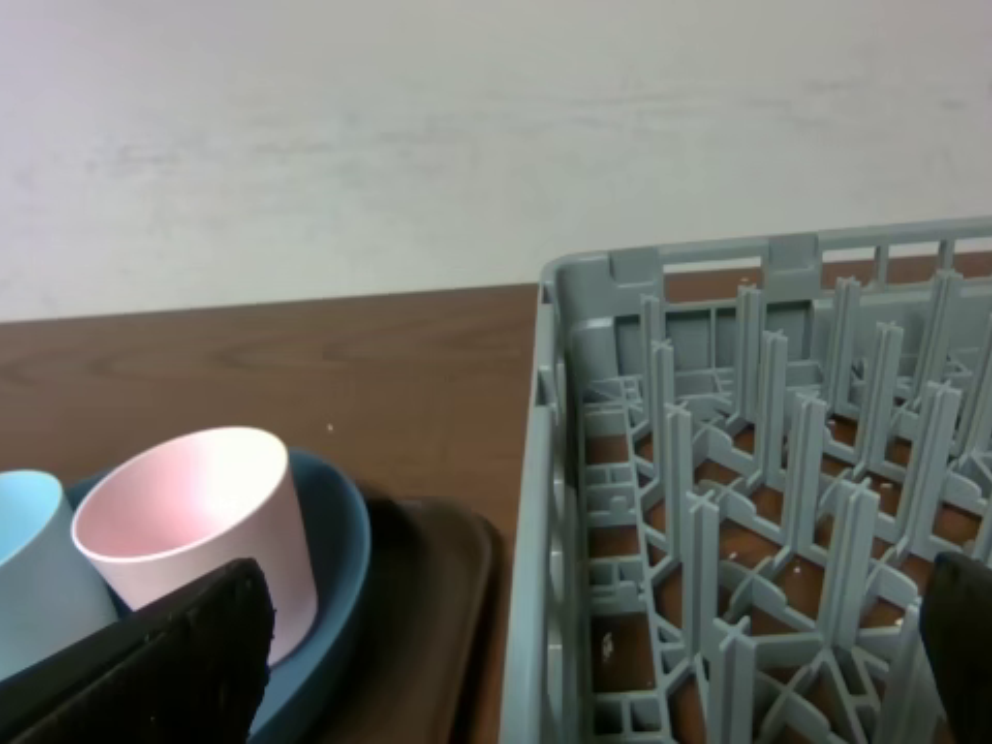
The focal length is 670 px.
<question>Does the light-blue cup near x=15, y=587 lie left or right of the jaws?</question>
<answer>Left</answer>
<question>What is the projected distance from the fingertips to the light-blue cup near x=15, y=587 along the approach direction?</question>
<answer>0.104 meters</answer>
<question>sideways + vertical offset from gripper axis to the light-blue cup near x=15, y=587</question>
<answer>0.196 meters left and 0.093 meters down</answer>
